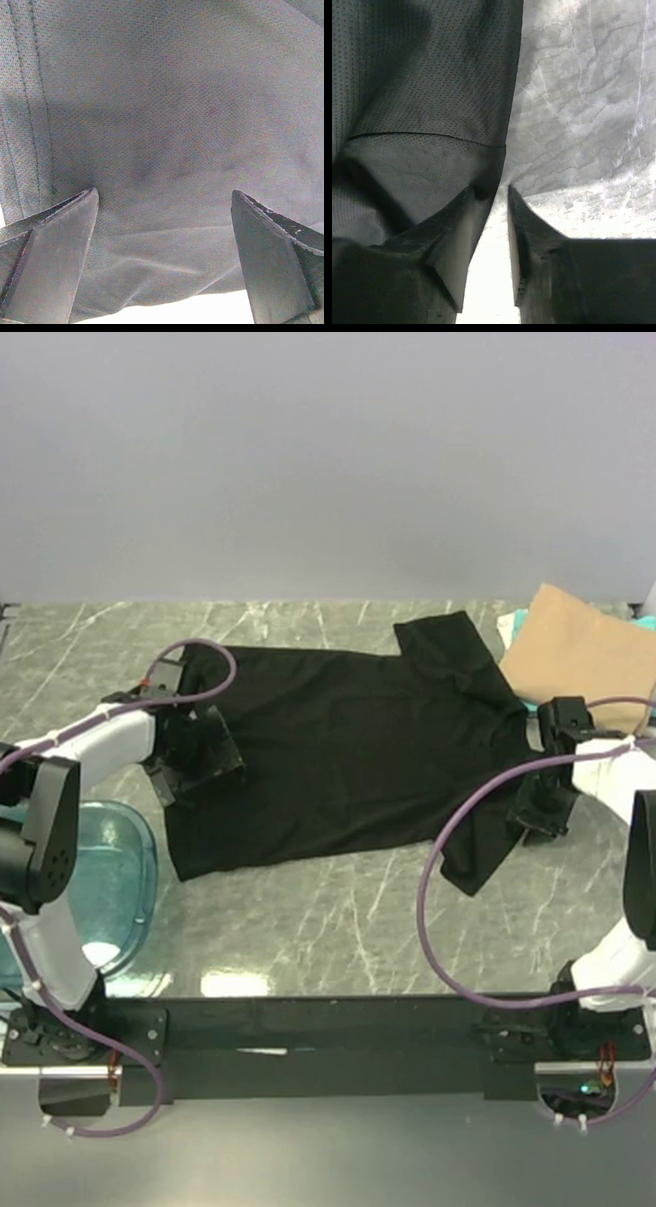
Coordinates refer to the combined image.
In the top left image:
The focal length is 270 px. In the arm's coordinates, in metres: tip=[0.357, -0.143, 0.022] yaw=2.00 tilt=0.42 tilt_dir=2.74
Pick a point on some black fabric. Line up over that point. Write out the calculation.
Black fabric: at (181, 101)
Where the gripper would land: (157, 183)
Error right in the picture ≈ 0.014 m
Error up in the picture ≈ 0.050 m
Picture right, in the arm's axes = (cos(yaw), sin(yaw)) = (cos(2.00), sin(2.00)) = (-0.416, 0.909)
Picture up, in the arm's axes = (-sin(yaw), cos(yaw)) = (-0.909, -0.416)
Move = error right * picture right + error up * picture up = 0.014 * (-0.416, 0.909) + 0.050 * (-0.909, -0.416) = (-0.051, -0.008) m
Goal = tip + move = (0.357, -0.143) + (-0.051, -0.008) = (0.306, -0.151) m
Length of the move = sqrt((-0.051)^2 + (-0.008)^2) = 0.052 m
Already lined up (within 0.02 m)? 0.052 >= 0.02, so no
